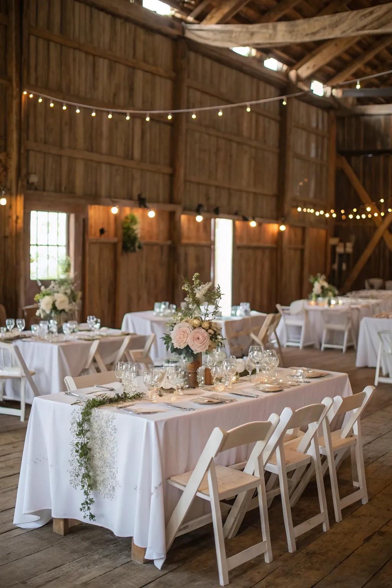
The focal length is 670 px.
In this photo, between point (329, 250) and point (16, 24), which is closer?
point (16, 24)

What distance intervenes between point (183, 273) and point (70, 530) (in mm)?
9065

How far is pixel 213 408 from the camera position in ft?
12.2

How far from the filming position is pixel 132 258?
1133 centimetres

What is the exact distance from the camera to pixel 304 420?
3623 mm

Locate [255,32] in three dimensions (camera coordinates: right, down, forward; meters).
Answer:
(1.01, -4.46, 11.41)

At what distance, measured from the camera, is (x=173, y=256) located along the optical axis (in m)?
12.2

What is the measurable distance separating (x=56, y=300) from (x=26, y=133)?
11.1ft

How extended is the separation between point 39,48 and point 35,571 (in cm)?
787

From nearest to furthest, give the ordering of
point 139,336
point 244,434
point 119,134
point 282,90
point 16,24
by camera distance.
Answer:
point 244,434 < point 139,336 < point 16,24 < point 119,134 < point 282,90

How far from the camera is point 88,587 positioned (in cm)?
312

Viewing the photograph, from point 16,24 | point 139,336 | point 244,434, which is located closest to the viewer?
point 244,434

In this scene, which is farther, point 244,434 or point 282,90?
point 282,90

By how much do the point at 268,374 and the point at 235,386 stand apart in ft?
1.03

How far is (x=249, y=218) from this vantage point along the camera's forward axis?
561 inches

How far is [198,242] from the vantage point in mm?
13016

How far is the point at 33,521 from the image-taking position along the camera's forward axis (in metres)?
3.80

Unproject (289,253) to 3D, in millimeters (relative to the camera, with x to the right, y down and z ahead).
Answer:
(2274, -968, 16203)

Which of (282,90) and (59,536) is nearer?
(59,536)

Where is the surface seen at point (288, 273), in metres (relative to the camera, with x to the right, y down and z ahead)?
(2.22, -0.50, 16.08)

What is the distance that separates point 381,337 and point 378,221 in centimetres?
1037

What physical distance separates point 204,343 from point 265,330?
5016 millimetres

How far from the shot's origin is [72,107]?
32.8 ft
